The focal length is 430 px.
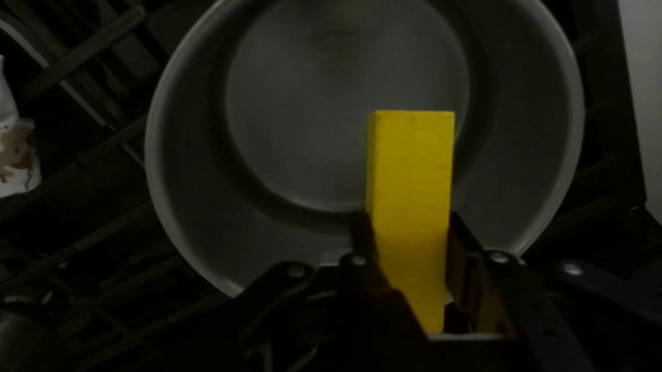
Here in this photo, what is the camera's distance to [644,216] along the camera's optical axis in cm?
35.6

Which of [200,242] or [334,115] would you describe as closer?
[200,242]

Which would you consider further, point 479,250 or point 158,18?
point 158,18

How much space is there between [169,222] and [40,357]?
0.803ft

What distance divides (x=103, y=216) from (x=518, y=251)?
0.295 m

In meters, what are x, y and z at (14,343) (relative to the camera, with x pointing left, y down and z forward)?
(0.245, 0.122, 0.327)

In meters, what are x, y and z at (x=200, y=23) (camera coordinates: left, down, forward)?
(0.045, -0.056, 0.147)

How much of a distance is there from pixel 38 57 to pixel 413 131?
0.226m

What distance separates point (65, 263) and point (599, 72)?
41.5cm

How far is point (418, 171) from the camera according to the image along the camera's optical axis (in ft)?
0.517

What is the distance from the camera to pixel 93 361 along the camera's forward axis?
0.390 meters

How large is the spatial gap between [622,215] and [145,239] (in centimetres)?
38.9

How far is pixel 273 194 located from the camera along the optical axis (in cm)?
29.1

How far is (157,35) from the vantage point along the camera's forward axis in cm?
26.6

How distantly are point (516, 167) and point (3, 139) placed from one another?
290 millimetres

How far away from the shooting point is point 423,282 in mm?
163

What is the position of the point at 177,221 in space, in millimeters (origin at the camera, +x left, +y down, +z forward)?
(71, 17, 198)

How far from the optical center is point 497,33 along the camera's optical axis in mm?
205

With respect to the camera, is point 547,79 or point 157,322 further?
point 157,322

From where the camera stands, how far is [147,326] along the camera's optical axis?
37.8 cm

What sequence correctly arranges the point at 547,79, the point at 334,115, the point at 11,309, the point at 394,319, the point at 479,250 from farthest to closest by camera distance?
1. the point at 11,309
2. the point at 334,115
3. the point at 547,79
4. the point at 479,250
5. the point at 394,319

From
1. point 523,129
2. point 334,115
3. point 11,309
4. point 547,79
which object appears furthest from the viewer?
point 11,309

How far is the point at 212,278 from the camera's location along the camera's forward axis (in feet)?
0.702
